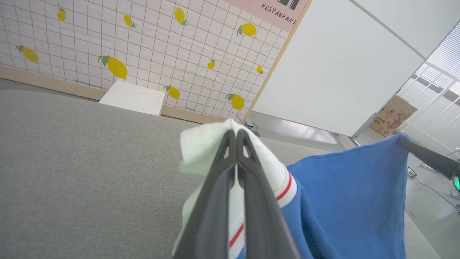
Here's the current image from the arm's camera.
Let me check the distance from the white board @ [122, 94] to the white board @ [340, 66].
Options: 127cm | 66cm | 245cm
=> 127cm
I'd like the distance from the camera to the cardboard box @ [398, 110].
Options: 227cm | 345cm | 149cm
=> 227cm
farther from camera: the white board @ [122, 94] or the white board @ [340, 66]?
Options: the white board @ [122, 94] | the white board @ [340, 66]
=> the white board @ [340, 66]
